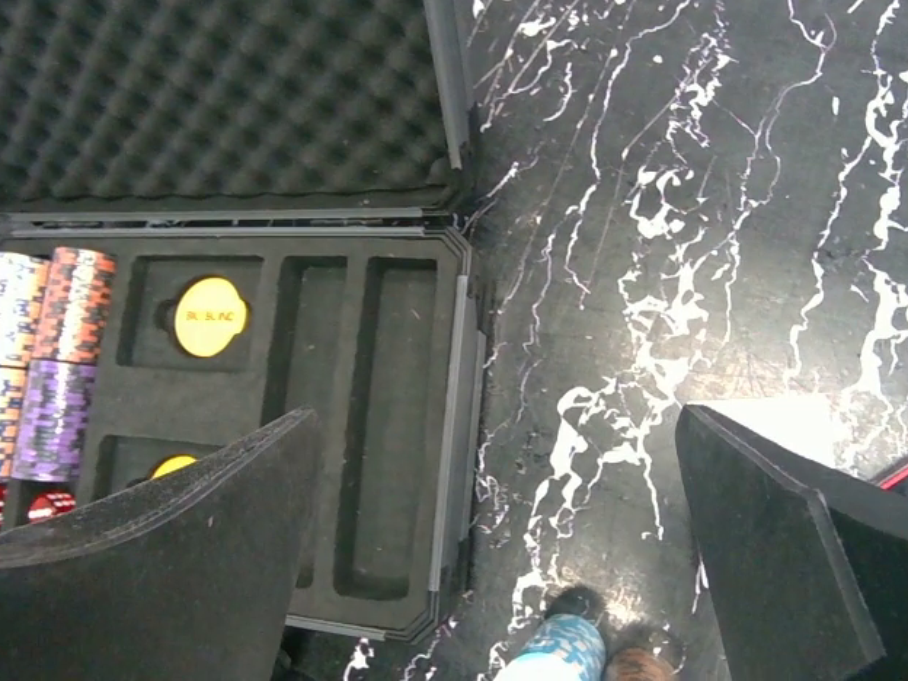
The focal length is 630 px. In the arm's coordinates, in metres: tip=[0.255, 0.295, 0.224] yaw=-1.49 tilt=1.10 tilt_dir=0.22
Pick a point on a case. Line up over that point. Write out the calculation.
Case: at (243, 112)
Where the gripper would land: (597, 446)
Gap right in the picture ≈ -0.175 m
Gap up in the picture ≈ 0.178 m
Picture right, in the arm's axes = (cos(yaw), sin(yaw)) = (cos(-1.49), sin(-1.49)) = (0.081, -0.997)
Picture up, in the arm's axes = (-sin(yaw), cos(yaw)) = (0.997, 0.081)
Move = gap right × picture right + gap up × picture up = -0.175 × (0.081, -0.997) + 0.178 × (0.997, 0.081) = (0.163, 0.189) m
Goal = tip + move = (0.255, 0.295) + (0.163, 0.189) = (0.418, 0.484) m
Length of the move = √(0.163² + 0.189²) = 0.250 m
Already lined up (within 0.02 m)? 0.250 ≥ 0.02, so no
